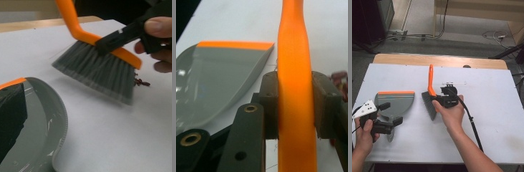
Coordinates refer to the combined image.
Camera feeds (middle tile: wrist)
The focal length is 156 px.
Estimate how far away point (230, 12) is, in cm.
30.7
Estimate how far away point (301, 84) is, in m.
0.08
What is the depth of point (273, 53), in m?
0.22
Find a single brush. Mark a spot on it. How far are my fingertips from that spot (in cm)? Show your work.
Where the fingertips would meet: pixel (294, 95), depth ≈ 11.2 cm
Single brush: pixel (295, 86), depth ≈ 8.4 cm
Forward = object depth - fingertip depth = 8.4 - 11.2 = -2.8 cm
Right of the fingertips ≈ -0.2 cm
Down from the fingertips ≈ -0.6 cm
Total distance = sqrt(forward^2 + right^2 + down^2) = sqrt((-2.8)^2 + (-0.2)^2 + (-0.6)^2) = 2.9 cm
